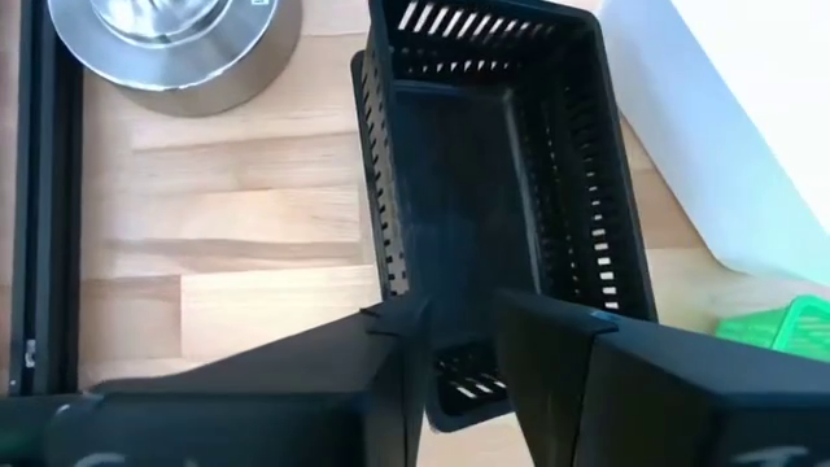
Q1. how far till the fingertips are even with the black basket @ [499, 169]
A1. approximately 14.8 centimeters

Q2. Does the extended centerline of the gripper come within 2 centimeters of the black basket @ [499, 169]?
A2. no

